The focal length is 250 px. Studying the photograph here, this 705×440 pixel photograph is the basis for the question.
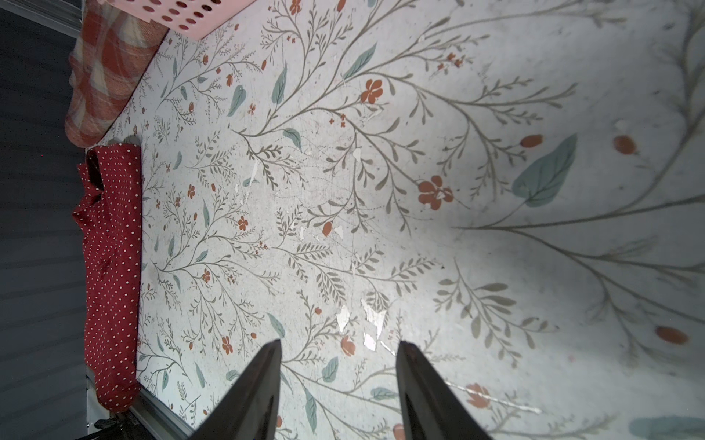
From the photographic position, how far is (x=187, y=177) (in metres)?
0.308

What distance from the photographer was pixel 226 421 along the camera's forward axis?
0.059 m

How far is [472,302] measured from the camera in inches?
5.33

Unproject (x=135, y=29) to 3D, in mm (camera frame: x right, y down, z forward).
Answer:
(-267, -225, 317)

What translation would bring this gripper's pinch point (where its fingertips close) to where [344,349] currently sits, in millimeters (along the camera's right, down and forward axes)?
(0, 40, 85)

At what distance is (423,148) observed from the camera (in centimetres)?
15.0

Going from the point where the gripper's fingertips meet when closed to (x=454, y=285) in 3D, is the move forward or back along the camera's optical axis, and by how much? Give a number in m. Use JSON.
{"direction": "forward", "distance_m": 0.045}

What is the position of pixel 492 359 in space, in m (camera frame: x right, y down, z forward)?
(0.079, 0.070, 0.130)

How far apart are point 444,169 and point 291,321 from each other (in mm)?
162

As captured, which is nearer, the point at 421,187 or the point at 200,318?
the point at 421,187

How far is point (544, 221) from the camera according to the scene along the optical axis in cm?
11.8

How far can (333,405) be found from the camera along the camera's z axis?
0.609 ft

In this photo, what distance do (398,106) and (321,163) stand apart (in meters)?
0.068

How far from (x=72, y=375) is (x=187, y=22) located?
0.732m

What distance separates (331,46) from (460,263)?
17.2 cm

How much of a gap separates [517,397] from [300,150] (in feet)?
0.656

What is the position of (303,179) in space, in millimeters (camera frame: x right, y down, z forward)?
(-32, -29, 201)

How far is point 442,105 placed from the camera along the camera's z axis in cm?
14.4

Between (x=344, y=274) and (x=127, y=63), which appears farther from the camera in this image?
(x=127, y=63)

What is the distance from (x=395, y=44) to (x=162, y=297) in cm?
40.4

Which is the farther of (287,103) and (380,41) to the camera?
(287,103)

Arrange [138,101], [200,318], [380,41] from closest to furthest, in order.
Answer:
1. [380,41]
2. [200,318]
3. [138,101]

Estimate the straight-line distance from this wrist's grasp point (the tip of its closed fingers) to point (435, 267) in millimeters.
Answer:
77

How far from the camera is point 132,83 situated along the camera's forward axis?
0.375 meters

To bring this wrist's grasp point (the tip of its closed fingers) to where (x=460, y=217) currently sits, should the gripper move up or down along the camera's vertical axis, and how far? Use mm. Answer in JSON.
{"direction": "up", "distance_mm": 50}

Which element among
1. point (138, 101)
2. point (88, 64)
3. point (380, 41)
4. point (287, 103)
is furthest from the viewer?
point (88, 64)

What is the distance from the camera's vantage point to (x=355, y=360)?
0.175 metres
